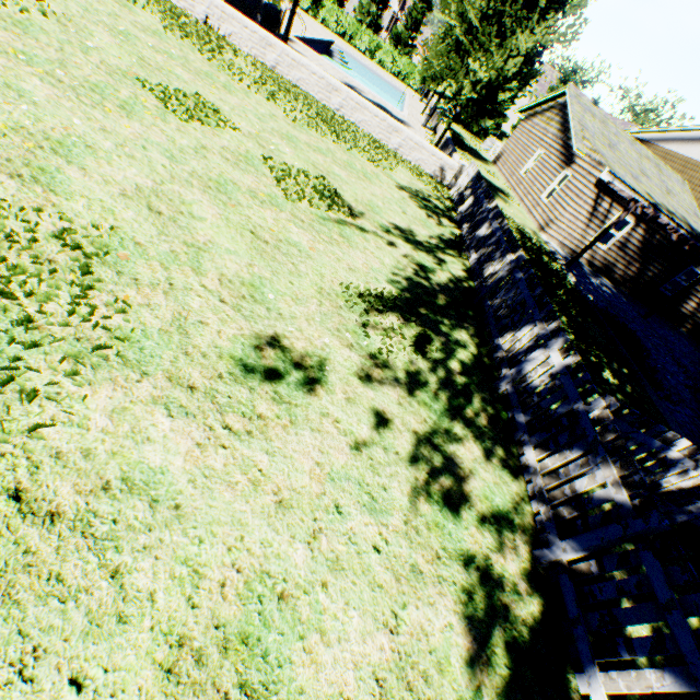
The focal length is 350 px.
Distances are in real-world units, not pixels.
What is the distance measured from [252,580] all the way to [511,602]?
8.02ft

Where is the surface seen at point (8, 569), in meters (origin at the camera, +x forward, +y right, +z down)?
(1.88, -1.84, 1.18)

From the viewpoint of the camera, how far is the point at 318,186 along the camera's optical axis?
24.4 feet

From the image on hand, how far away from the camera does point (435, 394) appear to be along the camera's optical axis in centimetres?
473

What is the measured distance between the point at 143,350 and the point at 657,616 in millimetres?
4677

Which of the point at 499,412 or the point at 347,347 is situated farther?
the point at 499,412

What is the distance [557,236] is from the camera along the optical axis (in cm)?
1730

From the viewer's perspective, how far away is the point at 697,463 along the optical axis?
4.64 meters

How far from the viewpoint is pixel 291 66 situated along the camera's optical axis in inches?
473

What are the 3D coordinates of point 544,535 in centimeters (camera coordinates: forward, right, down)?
(381, 211, 202)

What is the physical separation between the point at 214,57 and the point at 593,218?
16804 millimetres

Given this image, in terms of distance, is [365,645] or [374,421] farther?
[374,421]

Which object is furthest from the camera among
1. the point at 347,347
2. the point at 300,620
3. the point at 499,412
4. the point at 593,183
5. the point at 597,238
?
the point at 593,183

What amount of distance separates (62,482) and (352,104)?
46.4 feet

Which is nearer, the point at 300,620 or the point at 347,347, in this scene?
the point at 300,620

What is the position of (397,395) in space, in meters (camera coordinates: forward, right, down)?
(4.33, 0.59, 0.56)

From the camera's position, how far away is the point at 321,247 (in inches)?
228

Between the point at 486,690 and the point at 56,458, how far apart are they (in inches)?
138

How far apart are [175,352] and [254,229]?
269 cm

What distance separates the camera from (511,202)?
19.5 m

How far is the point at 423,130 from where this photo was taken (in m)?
21.2

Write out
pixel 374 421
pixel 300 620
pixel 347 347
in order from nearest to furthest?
pixel 300 620, pixel 374 421, pixel 347 347

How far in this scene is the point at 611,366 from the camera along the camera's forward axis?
9203mm
